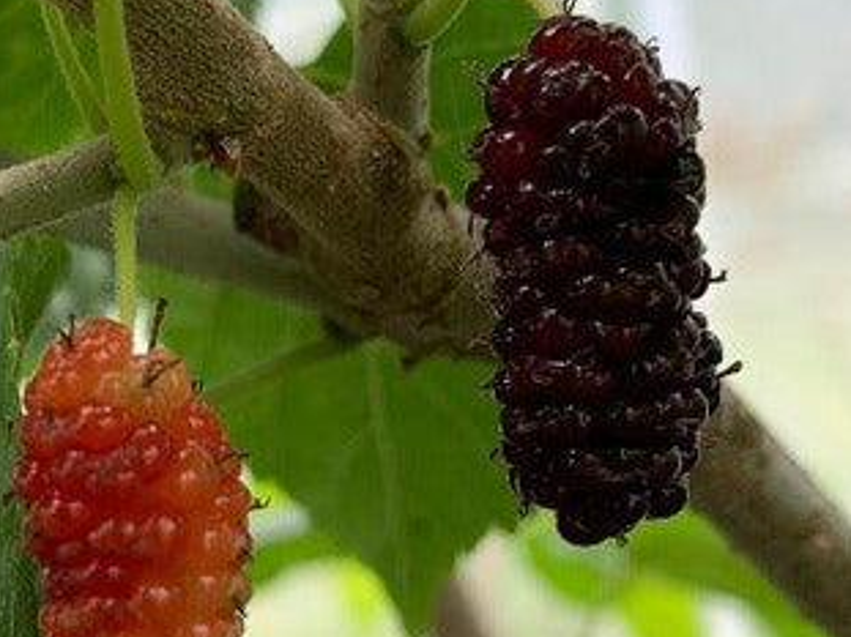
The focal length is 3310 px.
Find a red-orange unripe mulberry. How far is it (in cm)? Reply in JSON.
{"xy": [138, 572], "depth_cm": 17.6}
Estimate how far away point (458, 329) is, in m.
0.21
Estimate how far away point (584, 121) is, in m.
0.18
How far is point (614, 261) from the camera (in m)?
0.18
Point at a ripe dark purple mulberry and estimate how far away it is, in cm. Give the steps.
Position in the image: (597, 277)
Opposite edges: (581, 20), (614, 534)
Span in the image = √((614 - 581)² + (534 - 20)²) = 515 px
Physical span ≈ 2.8 cm
Depth = focal length × physical span / span in the image = 3310 × 2.8 / 515 = 18.0 cm
